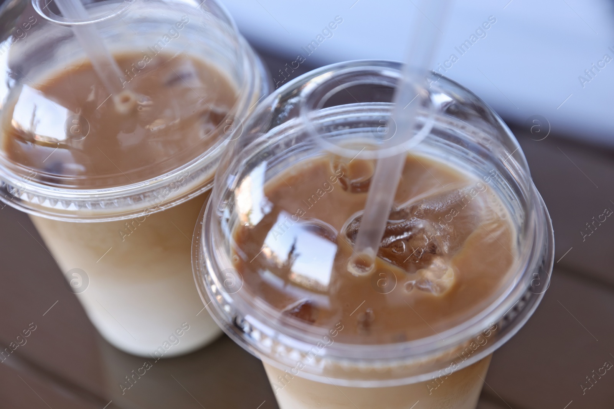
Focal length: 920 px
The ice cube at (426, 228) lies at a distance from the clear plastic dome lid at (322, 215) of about 2.9 cm.
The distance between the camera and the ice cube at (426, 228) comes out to 25.6 cm.
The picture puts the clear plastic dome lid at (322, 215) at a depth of 25.3 cm.
